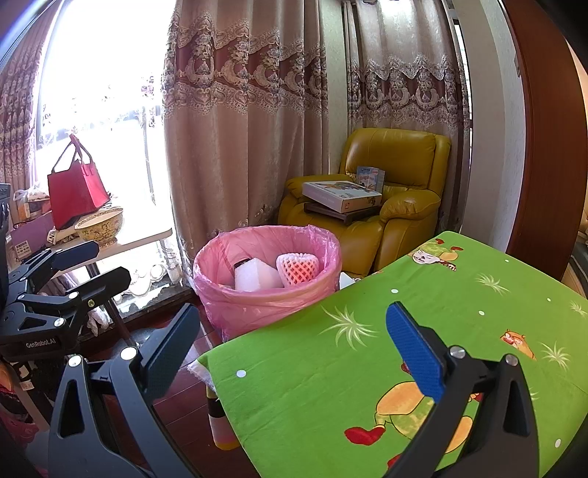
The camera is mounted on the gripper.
**Question:** ok so point x=300, y=198 and point x=334, y=327, which one is further away from the camera in this shot
**Answer:** Point x=300, y=198.

**Question:** Straight-line distance, point x=176, y=254 to point x=334, y=327? Round it.
**Answer:** Approx. 120cm.

**Question:** i need the depth for point x=176, y=254
Round it.
**Answer:** Approx. 121cm.

**Question:** Point x=196, y=88 — depth? Round it.
**Answer:** Approx. 85cm.

**Question:** depth check: point x=463, y=169 beyond point x=287, y=340?
**Answer:** Yes.

**Question:** Along the viewing direction, how far away is point x=437, y=201? Round it.
**Answer:** Approx. 111cm.

**Question:** Report the point-to-point distance between point x=300, y=198 and point x=287, y=340. Round it.
**Answer:** Approx. 117cm.

